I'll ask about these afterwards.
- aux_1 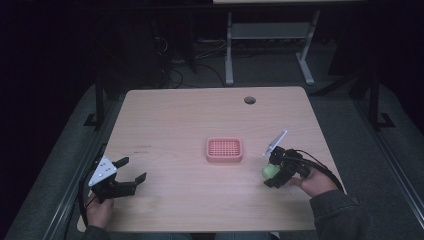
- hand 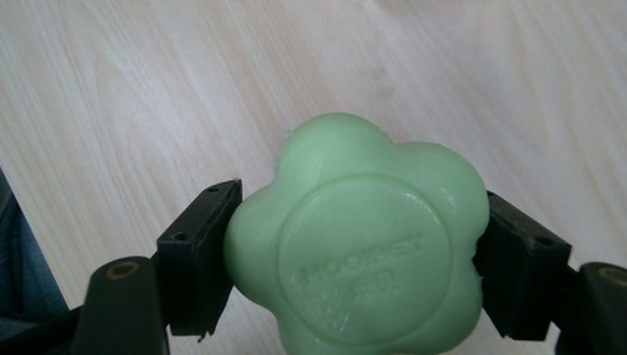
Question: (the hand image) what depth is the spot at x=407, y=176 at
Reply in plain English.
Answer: The range from the camera to the spot at x=407, y=176 is 6.8 cm.

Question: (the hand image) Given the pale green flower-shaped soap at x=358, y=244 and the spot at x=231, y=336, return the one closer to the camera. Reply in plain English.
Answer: Between the pale green flower-shaped soap at x=358, y=244 and the spot at x=231, y=336, the one closer to the camera is the pale green flower-shaped soap at x=358, y=244.

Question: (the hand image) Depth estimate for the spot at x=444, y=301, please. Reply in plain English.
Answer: Seen from the camera, the spot at x=444, y=301 lies at a depth of 7.1 cm.

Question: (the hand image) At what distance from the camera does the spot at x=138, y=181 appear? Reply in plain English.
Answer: The distance from the camera to the spot at x=138, y=181 is 15.8 cm.

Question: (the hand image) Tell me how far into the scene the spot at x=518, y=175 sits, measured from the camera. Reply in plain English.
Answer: The range from the camera to the spot at x=518, y=175 is 14.9 cm.

